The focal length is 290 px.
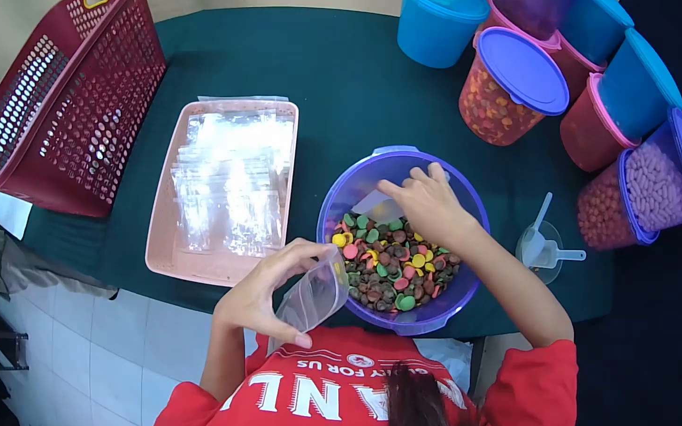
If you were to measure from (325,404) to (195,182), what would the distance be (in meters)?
0.395

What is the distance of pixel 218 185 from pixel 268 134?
0.124 m

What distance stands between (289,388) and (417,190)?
0.241 metres

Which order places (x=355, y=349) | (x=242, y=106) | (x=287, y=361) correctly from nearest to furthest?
(x=287, y=361)
(x=355, y=349)
(x=242, y=106)

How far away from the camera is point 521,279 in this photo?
0.877 feet

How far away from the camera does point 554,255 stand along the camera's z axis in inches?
17.83

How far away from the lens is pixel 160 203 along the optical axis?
415mm

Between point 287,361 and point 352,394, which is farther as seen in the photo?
point 287,361

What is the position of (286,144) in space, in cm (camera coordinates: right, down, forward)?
(-8.9, -11.3, 46.3)

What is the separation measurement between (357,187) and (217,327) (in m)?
0.325

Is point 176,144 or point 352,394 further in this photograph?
point 176,144

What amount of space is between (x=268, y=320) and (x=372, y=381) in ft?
0.373

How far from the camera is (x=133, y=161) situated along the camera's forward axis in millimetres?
495

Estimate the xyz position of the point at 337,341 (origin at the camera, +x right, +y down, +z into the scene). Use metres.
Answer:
(-0.001, 0.153, 0.321)

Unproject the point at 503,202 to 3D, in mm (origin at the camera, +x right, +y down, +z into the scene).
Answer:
(334, -18, 522)

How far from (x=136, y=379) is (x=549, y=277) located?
5.616 ft

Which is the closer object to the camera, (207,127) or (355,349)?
(355,349)

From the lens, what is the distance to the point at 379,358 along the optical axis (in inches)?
11.47

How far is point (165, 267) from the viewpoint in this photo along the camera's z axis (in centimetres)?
41.4

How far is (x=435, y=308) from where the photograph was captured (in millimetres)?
367

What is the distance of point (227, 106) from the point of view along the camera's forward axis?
0.487m

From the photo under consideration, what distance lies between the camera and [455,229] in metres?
0.287

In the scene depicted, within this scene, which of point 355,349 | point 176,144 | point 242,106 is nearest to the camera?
point 355,349
